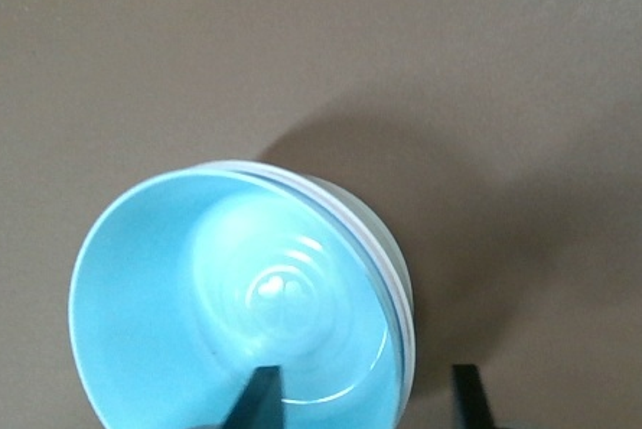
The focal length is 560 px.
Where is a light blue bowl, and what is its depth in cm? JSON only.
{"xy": [221, 270], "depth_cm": 21.4}
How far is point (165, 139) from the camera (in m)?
0.228
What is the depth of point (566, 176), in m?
0.194
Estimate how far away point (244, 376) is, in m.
0.217
